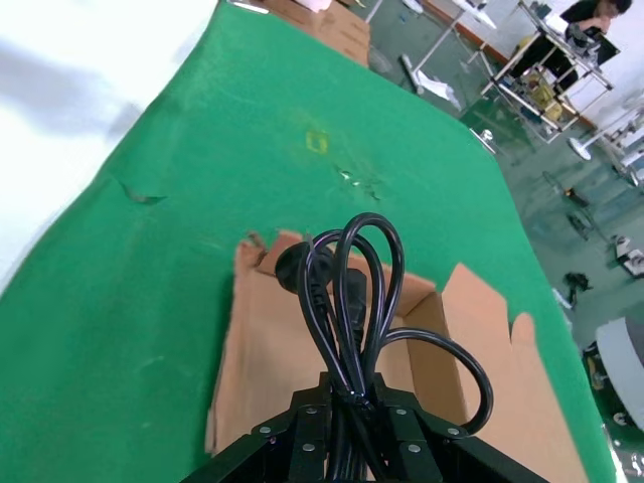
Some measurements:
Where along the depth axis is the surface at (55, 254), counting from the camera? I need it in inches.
10.9 inches
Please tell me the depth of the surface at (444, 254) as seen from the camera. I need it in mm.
537 millimeters
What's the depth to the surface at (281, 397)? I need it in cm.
30.5 centimeters
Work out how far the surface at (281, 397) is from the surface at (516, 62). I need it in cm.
468.9 centimeters
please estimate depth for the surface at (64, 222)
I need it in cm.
28.9 centimeters
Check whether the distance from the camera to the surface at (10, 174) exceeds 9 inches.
yes
